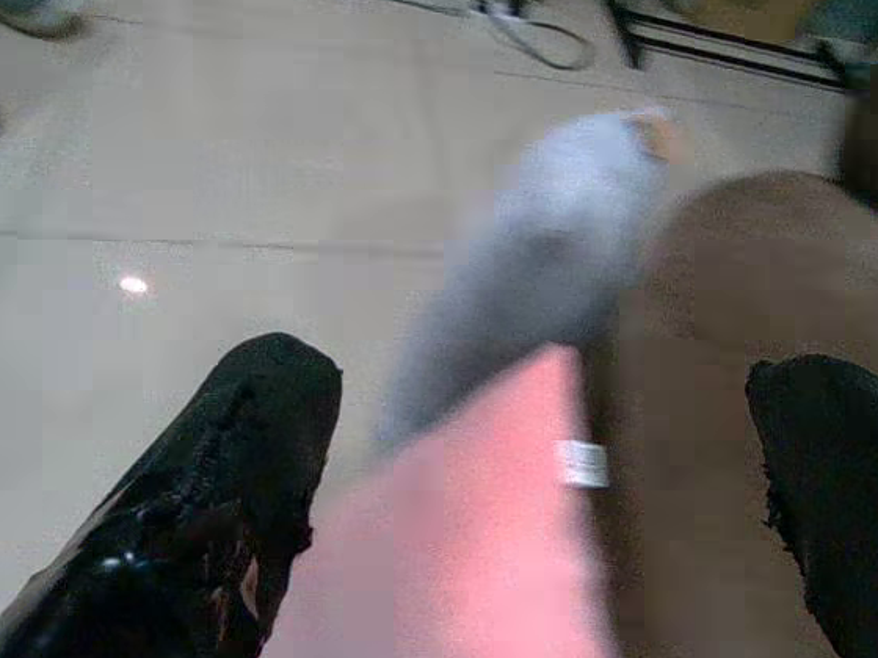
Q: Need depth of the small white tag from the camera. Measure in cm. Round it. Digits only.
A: 37
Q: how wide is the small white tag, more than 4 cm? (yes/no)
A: no
